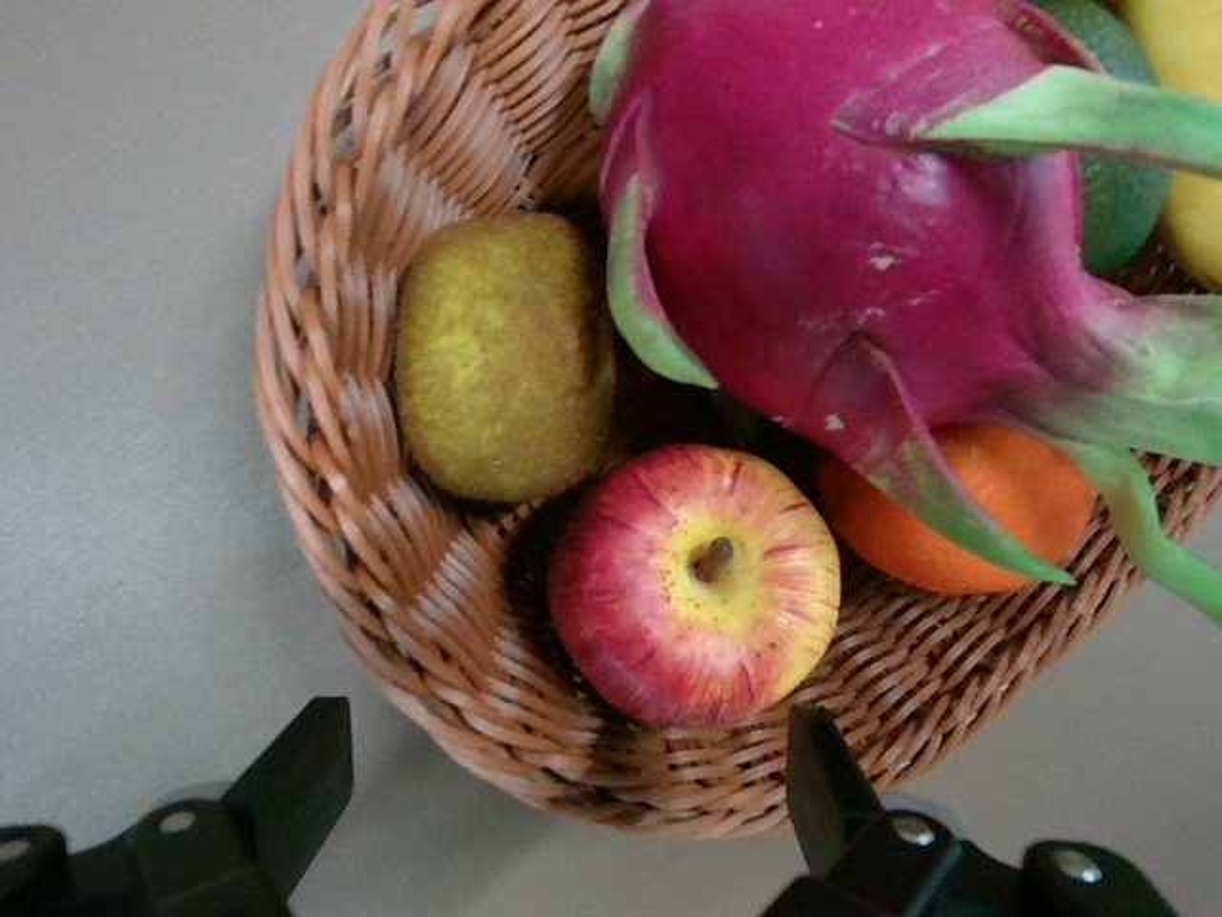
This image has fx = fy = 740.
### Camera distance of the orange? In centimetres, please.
18.9

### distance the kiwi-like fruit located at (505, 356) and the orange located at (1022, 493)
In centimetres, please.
13.6

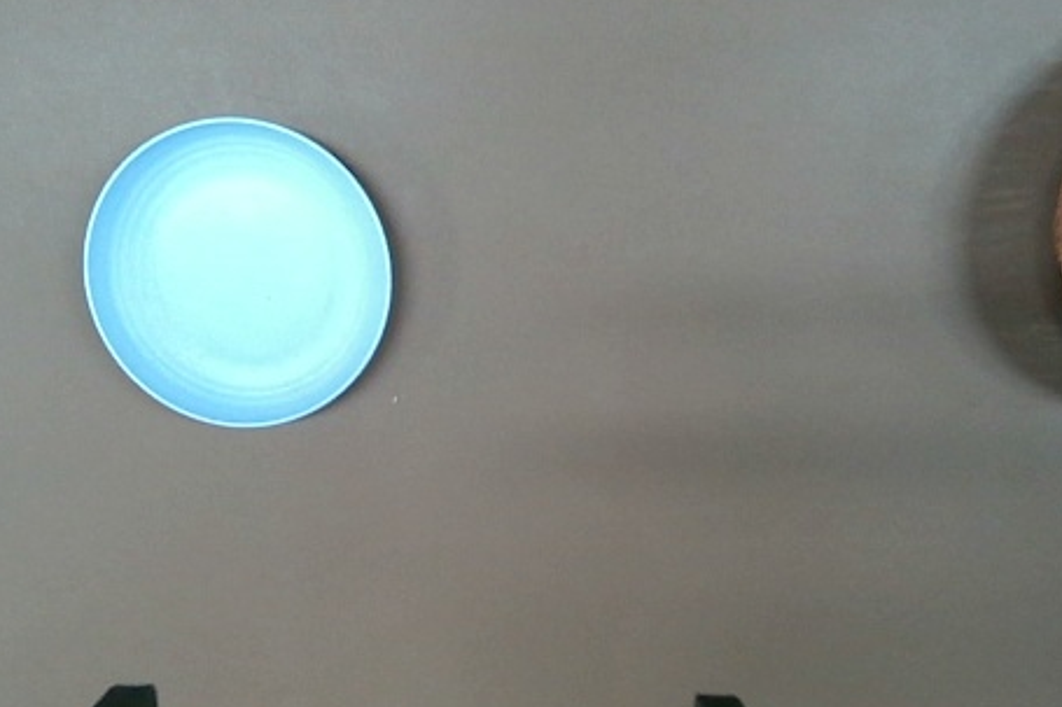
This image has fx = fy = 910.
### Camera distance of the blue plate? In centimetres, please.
60.0

